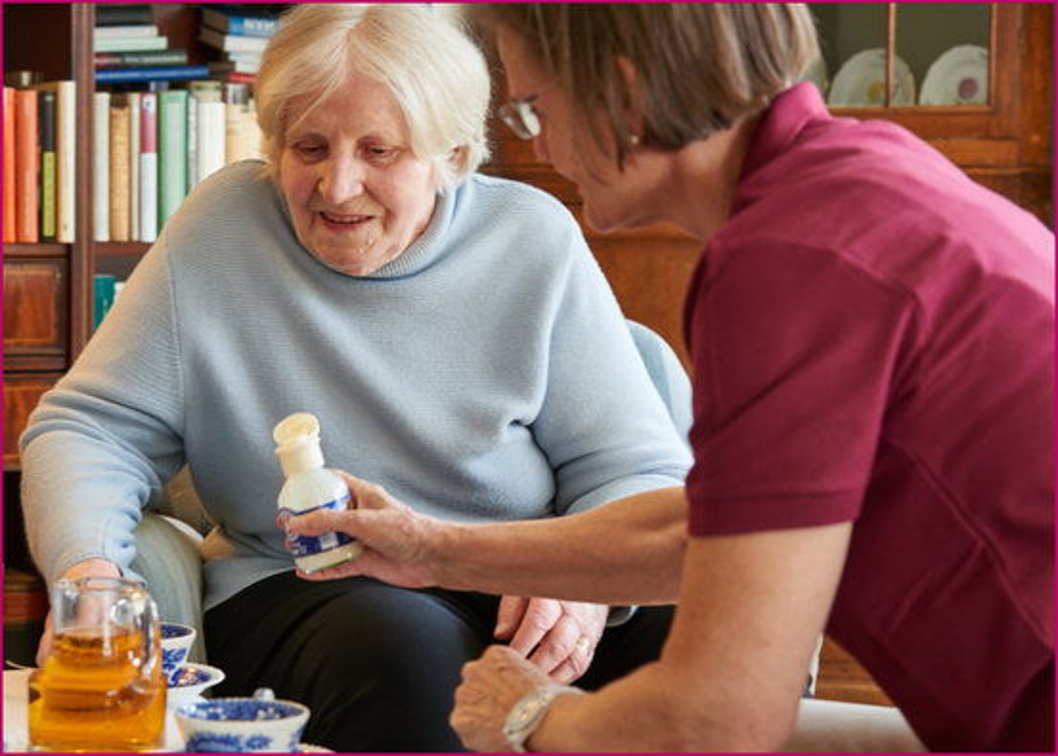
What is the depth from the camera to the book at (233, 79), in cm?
336.9
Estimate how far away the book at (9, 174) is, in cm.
306.2
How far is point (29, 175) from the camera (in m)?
3.078
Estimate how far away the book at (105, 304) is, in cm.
322.7
